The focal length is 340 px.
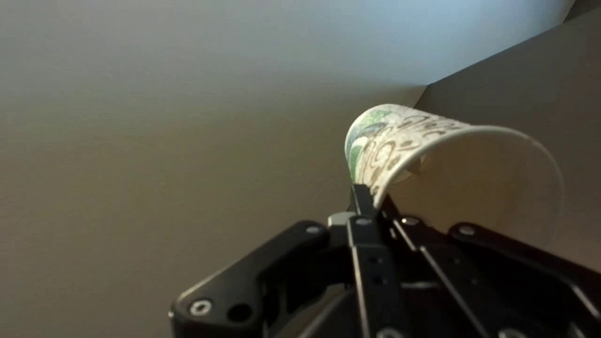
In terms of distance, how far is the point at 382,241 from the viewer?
0.112 metres

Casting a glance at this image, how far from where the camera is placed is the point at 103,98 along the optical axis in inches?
36.36

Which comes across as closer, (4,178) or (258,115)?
(4,178)

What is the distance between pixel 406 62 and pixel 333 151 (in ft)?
1.606

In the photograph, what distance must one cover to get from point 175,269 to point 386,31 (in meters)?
1.125

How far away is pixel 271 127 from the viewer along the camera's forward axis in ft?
3.746

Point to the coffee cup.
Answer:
(443, 161)

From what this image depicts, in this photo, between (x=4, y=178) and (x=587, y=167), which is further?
(x=4, y=178)

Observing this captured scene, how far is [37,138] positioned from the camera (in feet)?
2.845

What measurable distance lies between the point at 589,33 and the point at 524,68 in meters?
0.167

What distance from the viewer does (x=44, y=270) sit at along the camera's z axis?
889 mm

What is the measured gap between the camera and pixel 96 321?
0.945m

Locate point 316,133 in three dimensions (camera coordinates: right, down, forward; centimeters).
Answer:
(4.6, -13.2, 121.9)

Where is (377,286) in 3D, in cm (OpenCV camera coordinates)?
(1.8, 2.9, 8.6)

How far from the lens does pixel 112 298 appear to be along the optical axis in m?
0.958

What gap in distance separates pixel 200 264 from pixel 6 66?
0.707 metres

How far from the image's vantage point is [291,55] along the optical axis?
116.3cm

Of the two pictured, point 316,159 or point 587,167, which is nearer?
point 587,167
